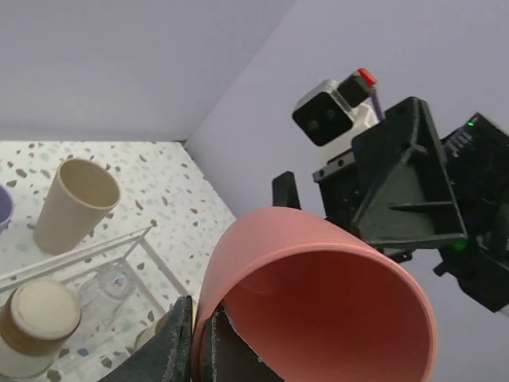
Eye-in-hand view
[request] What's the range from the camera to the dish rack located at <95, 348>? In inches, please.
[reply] 20.8
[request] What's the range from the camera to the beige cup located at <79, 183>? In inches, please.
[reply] 21.9
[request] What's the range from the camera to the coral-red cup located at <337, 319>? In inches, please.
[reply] 6.9
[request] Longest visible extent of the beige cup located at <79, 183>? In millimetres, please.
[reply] 138
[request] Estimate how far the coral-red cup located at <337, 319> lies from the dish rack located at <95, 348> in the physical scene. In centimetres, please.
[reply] 43.2
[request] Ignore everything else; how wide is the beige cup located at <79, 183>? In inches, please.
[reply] 3.0
